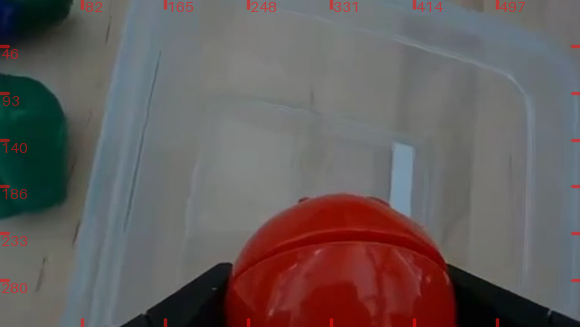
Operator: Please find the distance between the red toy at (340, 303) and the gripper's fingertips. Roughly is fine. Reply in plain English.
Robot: The gap from the gripper tips to the red toy at (340, 303) is around 0.03 m.
